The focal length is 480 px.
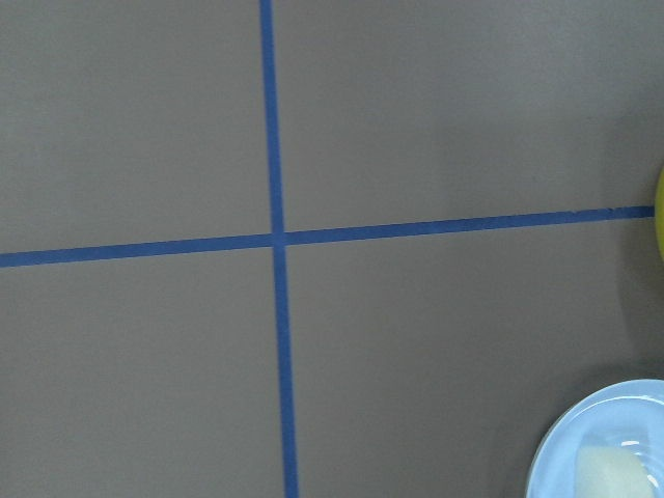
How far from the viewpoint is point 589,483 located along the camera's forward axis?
35.3cm

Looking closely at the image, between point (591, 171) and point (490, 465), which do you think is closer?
point (490, 465)

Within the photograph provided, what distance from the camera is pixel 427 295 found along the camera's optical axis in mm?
367

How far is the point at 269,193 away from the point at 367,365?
150 mm

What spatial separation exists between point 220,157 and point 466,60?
21.3cm

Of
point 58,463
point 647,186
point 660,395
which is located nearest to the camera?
point 58,463

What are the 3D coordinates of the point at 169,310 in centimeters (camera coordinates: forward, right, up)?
(35.4, -11.9, -4.3)

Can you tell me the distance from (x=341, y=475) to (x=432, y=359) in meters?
0.106

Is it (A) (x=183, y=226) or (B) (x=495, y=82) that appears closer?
(A) (x=183, y=226)

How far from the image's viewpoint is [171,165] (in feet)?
1.203

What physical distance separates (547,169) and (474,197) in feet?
0.212

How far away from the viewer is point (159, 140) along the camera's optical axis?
36.8 cm

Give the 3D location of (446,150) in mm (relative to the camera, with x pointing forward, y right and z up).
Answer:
(382, 90, 80)

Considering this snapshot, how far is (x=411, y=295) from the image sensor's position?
36.7 cm

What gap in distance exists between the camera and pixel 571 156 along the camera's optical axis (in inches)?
15.29

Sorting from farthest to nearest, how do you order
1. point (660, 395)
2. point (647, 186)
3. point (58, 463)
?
1. point (647, 186)
2. point (660, 395)
3. point (58, 463)

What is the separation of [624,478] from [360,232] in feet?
0.802

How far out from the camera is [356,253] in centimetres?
36.8

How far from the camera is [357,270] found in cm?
36.6

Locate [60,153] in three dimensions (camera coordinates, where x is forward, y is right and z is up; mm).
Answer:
(363, -205, 74)

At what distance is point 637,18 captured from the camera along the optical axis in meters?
0.408

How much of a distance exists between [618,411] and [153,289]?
35.8 centimetres

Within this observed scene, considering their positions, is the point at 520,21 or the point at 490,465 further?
the point at 520,21
